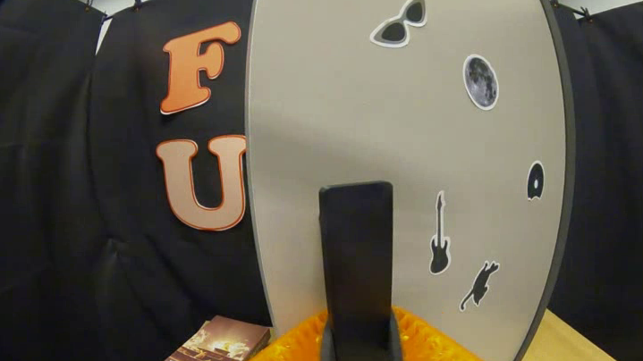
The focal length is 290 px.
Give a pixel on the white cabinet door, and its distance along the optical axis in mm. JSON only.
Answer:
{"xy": [401, 124], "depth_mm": 147}

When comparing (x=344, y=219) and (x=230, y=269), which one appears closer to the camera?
(x=344, y=219)

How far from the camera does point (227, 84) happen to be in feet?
2.23

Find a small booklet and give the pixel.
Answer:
[219, 346]

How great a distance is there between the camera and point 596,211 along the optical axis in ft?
2.42

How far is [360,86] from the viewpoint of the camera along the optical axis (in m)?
0.14

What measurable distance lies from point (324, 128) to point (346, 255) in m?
0.07

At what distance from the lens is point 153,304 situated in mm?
714

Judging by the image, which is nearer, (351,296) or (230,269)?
(351,296)

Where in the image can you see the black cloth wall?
[52,214]

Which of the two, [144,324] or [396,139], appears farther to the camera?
[144,324]

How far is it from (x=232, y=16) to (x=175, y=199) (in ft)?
1.97

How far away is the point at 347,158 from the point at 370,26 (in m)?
0.09

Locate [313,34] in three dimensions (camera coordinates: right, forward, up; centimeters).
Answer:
(-0.7, 13.2, 8.5)

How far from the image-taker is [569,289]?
797mm

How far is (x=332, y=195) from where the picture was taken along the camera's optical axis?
122 mm

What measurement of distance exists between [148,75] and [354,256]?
0.88 m

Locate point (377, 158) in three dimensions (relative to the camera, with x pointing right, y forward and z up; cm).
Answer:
(2.8, 14.6, 1.3)

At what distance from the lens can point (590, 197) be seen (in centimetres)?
75.8

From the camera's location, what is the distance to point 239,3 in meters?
0.69
